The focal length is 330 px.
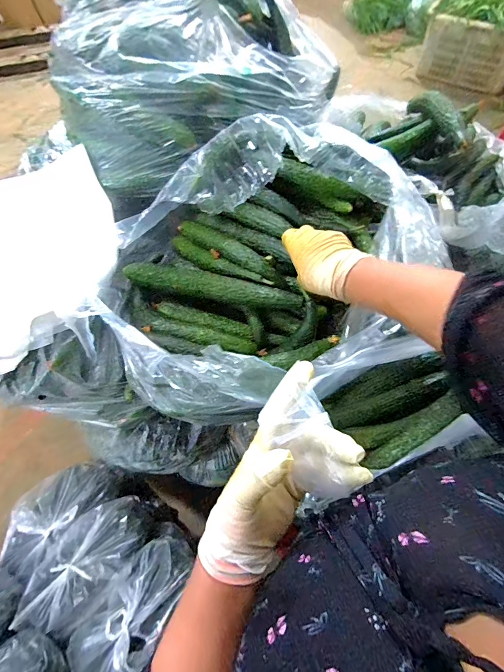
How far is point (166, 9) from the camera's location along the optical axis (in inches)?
21.35

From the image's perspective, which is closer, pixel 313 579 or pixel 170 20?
pixel 313 579

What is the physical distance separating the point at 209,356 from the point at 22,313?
32.8 centimetres

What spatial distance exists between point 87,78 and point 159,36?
0.433 ft

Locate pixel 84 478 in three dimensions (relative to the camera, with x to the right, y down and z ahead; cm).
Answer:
(-50.0, 42.7, 98.1)

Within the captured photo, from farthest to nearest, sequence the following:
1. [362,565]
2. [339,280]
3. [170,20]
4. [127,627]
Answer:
[127,627] > [170,20] > [339,280] > [362,565]

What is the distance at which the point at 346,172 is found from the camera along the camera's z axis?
49.3 centimetres

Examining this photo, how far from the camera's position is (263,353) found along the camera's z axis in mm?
541

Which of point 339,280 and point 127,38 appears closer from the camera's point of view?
point 339,280

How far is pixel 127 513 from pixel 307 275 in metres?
0.809

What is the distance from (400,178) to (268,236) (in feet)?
0.688

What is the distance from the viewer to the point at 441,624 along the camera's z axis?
0.554 feet

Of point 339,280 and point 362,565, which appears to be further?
point 339,280

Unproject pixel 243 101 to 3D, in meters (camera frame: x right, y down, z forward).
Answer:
(-0.014, -0.405, 0.568)

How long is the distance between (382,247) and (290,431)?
1.088 ft

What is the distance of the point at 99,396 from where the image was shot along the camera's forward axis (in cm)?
55.9

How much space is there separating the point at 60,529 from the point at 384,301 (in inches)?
39.24

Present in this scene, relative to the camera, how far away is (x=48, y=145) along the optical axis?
2.358ft

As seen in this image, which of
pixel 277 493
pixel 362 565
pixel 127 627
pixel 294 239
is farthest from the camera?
pixel 127 627

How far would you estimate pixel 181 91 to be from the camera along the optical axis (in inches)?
20.68

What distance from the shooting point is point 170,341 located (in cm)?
51.6

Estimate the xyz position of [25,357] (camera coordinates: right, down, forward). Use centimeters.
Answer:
(-36.3, 3.5, 52.6)

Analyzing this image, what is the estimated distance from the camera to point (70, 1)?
1.820 feet
